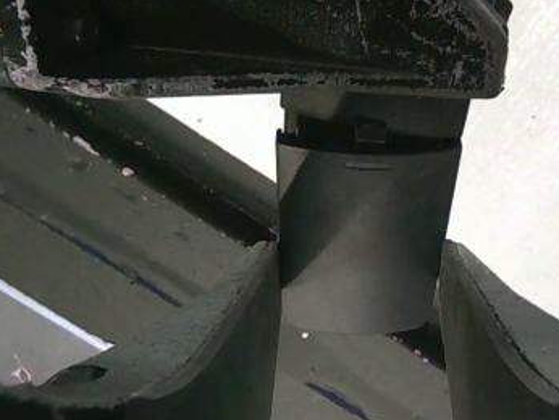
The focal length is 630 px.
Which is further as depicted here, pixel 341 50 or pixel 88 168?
pixel 88 168

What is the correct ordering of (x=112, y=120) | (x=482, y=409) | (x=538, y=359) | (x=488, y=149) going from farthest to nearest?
(x=112, y=120) → (x=488, y=149) → (x=482, y=409) → (x=538, y=359)

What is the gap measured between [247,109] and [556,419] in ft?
0.837

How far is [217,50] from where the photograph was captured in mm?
110

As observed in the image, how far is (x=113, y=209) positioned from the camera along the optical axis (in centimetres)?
35.1

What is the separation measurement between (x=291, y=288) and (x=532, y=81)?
169 millimetres

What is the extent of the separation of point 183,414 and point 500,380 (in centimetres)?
4.2

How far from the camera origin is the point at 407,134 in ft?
0.422

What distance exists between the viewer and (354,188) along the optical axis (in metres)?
0.130

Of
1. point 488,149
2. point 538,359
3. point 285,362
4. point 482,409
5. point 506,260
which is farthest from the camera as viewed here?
point 285,362

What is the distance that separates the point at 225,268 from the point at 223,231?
0.023 metres

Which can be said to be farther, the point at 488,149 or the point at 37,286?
the point at 37,286

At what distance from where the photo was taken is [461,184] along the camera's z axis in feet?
0.955

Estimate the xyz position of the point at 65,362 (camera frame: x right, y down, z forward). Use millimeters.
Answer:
(-134, 97, 428)

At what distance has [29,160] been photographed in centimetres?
35.3

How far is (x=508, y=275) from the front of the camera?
30.7 centimetres

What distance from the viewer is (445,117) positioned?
12.6cm

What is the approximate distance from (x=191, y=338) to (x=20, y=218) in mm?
313

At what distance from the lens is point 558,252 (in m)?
0.293

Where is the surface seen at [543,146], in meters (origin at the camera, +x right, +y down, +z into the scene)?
(0.118, -0.028, 0.270)

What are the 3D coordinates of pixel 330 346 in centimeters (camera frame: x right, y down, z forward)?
(2.9, 7.6, 35.4)

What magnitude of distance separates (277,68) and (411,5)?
0.025m

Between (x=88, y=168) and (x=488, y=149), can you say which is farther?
(x=88, y=168)
